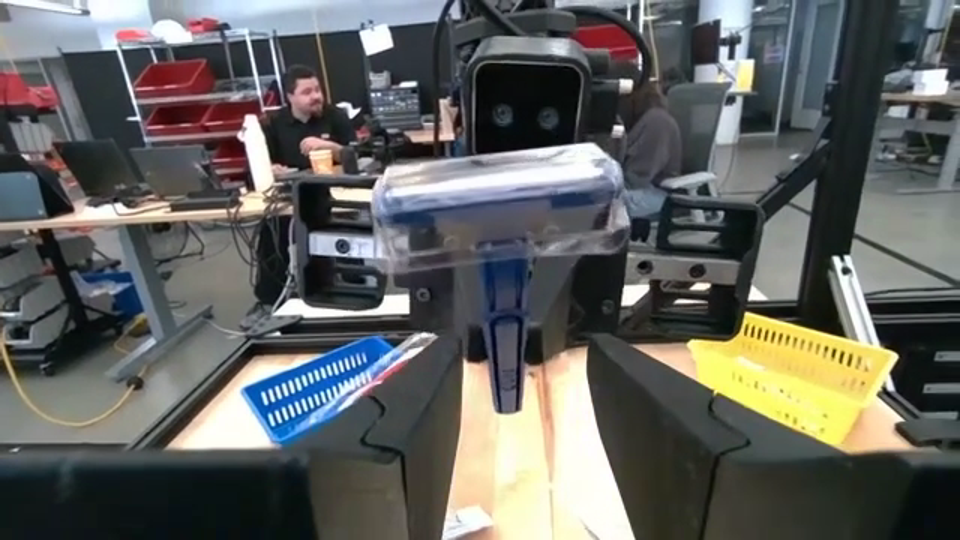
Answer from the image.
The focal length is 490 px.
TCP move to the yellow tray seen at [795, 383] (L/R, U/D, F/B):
Right: 0.275 meters; down: 0.189 meters; forward: 0.286 meters.
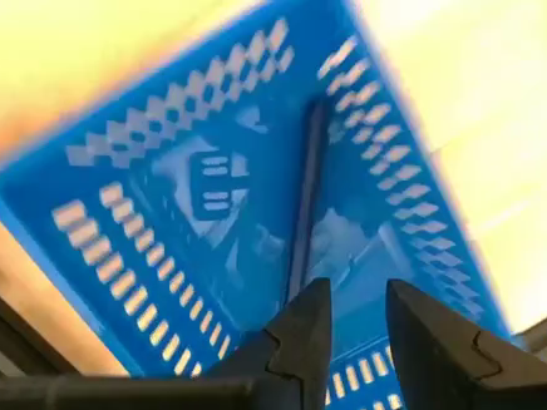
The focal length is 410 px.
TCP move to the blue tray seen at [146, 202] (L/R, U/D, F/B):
Left: 0.087 meters; up: 0.006 meters; forward: 0.073 meters.
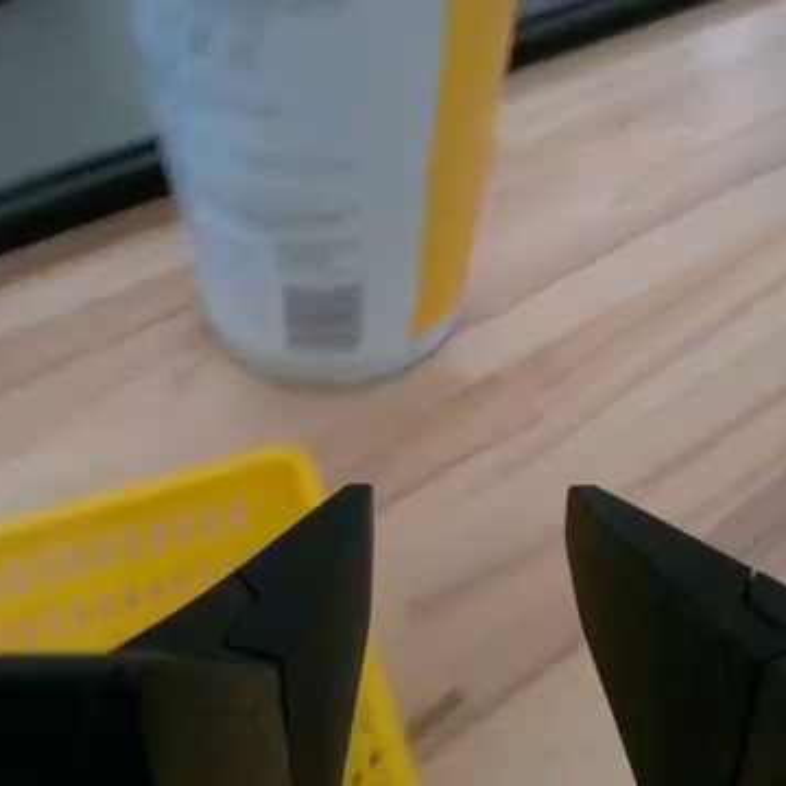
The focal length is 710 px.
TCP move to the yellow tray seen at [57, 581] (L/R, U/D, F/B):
Left: 0.101 meters; down: 0.051 meters; forward: 0.058 meters.
